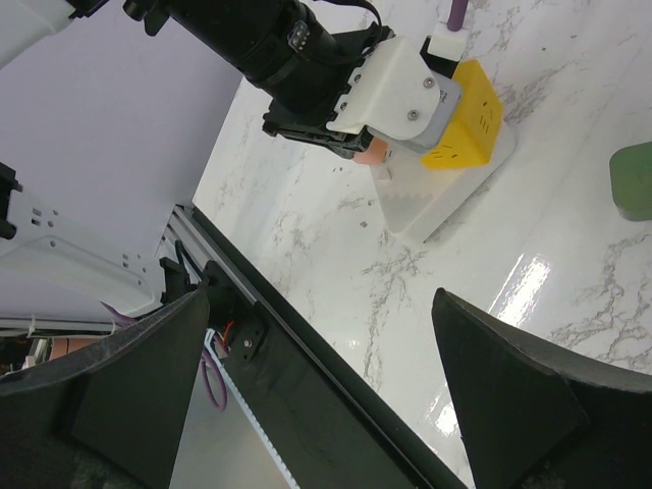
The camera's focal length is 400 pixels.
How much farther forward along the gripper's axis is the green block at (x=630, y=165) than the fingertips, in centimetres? about 13.0 cm
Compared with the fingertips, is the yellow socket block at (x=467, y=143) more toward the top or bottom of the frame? top
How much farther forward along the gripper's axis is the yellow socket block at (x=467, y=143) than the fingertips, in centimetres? about 17.4 cm
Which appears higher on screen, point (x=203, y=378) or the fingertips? the fingertips
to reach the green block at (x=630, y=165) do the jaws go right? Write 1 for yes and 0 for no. 1
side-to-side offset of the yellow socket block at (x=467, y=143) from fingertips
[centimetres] 11.2 cm right
